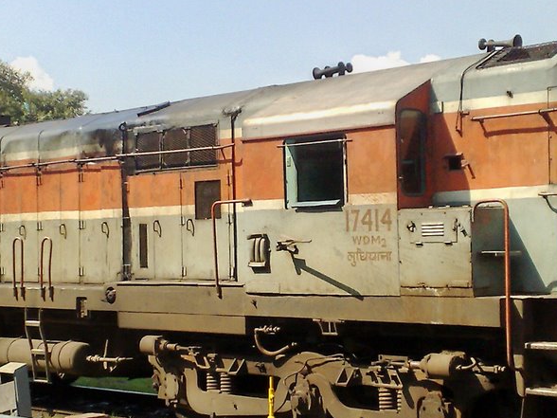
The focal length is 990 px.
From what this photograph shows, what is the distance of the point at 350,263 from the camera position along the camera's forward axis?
9378 mm

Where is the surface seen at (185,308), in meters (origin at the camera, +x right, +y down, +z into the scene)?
(-1.02, 1.08, 10.74)

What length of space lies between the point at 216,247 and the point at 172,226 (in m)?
0.93

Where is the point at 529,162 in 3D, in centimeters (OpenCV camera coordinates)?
(222, -41, 888)

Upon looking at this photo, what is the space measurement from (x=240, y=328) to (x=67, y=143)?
395cm

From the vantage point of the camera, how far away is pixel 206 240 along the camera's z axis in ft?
36.0

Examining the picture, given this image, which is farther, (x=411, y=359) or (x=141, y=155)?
(x=141, y=155)

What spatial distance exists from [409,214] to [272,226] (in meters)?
1.71

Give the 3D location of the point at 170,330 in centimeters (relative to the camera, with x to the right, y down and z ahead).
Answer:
(-120, 136, 1100)

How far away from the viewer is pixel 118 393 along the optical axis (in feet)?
49.1

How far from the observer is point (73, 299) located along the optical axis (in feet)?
39.5

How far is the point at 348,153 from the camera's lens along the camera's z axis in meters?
9.44

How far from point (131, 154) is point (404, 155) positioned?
3857 mm

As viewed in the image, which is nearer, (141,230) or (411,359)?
(411,359)

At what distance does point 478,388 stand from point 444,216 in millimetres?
1546

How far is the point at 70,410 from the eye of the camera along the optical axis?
44.9ft

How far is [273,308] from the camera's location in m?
9.94

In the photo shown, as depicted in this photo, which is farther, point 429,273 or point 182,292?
point 182,292

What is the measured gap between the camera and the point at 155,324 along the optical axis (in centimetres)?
1114

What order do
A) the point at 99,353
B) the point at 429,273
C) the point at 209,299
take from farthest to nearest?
1. the point at 99,353
2. the point at 209,299
3. the point at 429,273

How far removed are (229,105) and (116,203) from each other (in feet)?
6.82

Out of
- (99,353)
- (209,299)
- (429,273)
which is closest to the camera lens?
(429,273)

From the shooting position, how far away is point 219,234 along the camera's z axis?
10.8 metres
